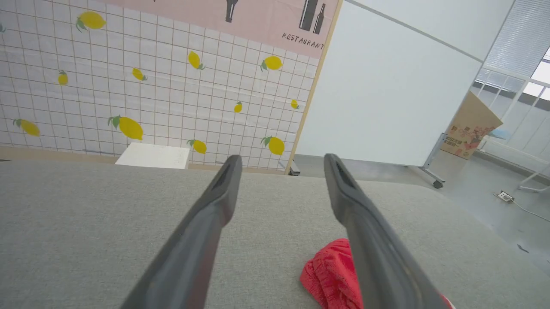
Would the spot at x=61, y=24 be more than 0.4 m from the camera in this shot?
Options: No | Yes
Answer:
Yes
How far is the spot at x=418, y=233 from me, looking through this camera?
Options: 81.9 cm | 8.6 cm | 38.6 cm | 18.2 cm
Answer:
38.6 cm
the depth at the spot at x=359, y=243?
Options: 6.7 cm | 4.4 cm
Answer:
6.7 cm
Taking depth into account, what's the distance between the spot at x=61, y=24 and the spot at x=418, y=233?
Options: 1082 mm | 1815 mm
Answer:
1082 mm
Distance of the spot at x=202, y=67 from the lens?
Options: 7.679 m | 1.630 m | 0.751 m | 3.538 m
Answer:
0.751 m
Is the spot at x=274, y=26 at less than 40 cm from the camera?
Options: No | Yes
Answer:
No
